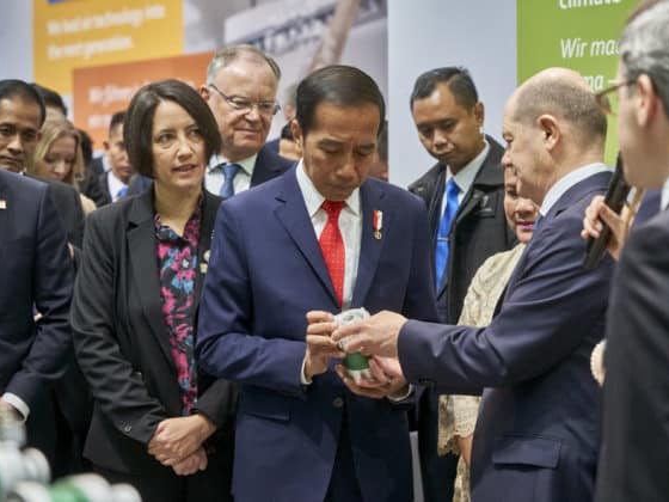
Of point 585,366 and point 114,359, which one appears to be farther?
point 114,359

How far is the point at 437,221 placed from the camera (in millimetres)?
4371

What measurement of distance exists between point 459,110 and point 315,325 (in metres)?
2.21

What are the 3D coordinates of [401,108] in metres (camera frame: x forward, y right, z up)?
(5.70, 0.35, 0.75)

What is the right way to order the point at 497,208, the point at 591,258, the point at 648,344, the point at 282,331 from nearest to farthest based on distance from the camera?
the point at 648,344
the point at 591,258
the point at 282,331
the point at 497,208

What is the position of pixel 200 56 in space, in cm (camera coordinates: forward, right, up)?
(744, -92, 133)

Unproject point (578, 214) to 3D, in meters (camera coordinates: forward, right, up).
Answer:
(2.34, 0.53, 0.08)

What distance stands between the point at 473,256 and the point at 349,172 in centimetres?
149

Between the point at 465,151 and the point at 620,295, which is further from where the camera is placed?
the point at 465,151

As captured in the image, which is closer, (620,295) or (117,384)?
(620,295)

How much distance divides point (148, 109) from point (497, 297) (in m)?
1.24

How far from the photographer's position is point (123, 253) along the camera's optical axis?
129 inches

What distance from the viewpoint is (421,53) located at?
5644 millimetres

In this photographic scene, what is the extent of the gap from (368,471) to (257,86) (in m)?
1.87

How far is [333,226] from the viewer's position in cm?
288

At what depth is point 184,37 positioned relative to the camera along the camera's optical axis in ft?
24.9

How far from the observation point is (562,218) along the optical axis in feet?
7.76

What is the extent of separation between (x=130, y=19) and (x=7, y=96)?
366 centimetres

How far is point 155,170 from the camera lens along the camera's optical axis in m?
3.40

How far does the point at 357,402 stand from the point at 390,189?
1.96 feet

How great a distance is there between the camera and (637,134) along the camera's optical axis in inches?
62.3

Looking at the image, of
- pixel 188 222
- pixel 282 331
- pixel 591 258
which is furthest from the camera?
pixel 188 222

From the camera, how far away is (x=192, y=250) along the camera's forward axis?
3323 mm
